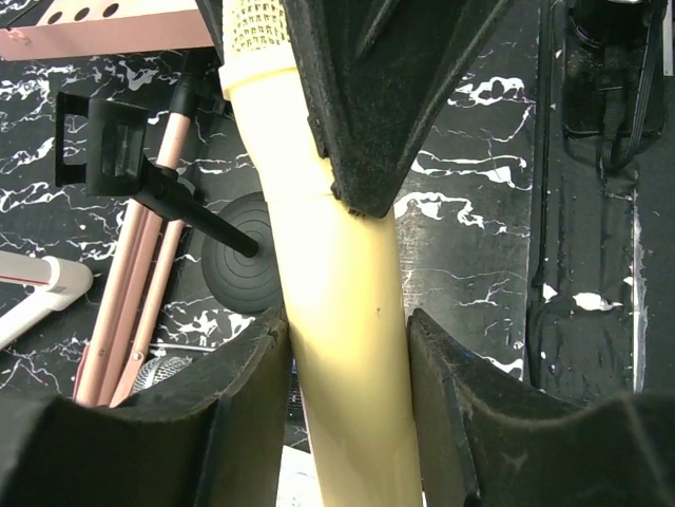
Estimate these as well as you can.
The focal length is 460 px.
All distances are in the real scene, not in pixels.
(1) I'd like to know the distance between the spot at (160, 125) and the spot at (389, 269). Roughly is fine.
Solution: Roughly 441 millimetres.
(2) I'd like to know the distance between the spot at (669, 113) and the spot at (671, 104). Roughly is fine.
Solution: Roughly 8 millimetres.
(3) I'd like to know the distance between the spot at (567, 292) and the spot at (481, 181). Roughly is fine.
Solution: Roughly 110 millimetres.
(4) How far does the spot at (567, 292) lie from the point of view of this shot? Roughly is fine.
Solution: 332 millimetres, roughly.
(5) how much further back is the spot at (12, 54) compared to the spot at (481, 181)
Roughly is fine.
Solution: My estimate is 102 millimetres.
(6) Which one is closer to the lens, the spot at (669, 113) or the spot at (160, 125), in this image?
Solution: The nearer one is the spot at (669, 113).
